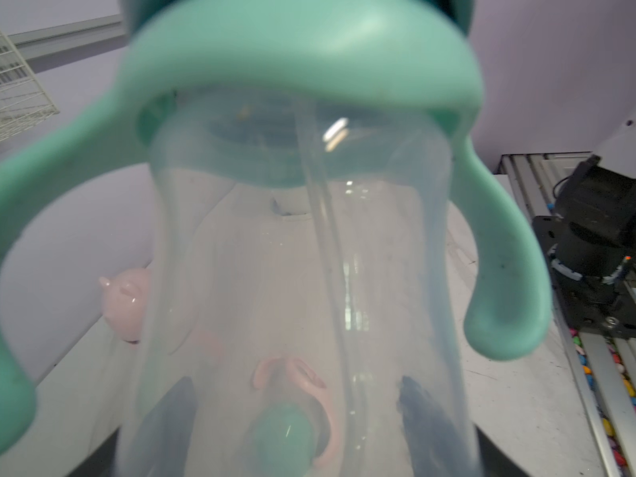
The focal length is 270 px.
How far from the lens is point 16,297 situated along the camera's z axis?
0.395m

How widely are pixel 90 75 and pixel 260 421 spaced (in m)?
0.612

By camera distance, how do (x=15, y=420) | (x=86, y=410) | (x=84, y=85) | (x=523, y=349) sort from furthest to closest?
(x=84, y=85) → (x=86, y=410) → (x=523, y=349) → (x=15, y=420)

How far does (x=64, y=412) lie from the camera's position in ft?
1.206

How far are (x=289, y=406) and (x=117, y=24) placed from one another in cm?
67.0

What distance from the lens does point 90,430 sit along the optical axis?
34.5 cm

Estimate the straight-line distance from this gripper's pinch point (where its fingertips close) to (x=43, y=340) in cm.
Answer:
58.3

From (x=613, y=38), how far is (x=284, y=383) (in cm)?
72.3

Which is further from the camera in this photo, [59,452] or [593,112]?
[593,112]

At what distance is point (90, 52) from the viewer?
452 mm

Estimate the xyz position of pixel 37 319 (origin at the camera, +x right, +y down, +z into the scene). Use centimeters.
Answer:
(-47.1, 12.8, 42.0)

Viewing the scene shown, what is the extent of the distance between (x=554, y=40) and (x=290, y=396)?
68.2 cm

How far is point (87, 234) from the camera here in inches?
19.00

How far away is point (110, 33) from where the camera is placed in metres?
0.463

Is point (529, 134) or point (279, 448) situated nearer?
point (279, 448)

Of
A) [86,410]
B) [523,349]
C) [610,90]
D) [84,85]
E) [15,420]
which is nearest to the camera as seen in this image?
[15,420]

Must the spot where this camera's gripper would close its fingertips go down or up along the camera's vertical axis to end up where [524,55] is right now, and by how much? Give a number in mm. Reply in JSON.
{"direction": "up", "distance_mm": 363}

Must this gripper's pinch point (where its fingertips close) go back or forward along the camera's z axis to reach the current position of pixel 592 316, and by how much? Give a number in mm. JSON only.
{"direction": "forward", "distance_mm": 257}

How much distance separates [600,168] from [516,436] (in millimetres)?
284

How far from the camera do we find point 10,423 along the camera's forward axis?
56 mm

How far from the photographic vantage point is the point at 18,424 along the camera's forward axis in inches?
2.29

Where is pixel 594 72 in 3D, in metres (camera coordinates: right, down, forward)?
(0.497, -0.281, 0.514)

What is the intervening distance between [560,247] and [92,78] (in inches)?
31.38

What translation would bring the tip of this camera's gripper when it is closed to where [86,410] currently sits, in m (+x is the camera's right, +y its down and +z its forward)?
(-0.325, 0.181, 0.269)

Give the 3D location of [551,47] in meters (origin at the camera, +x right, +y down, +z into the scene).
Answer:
(0.412, -0.318, 0.500)

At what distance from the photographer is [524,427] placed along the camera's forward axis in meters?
0.290
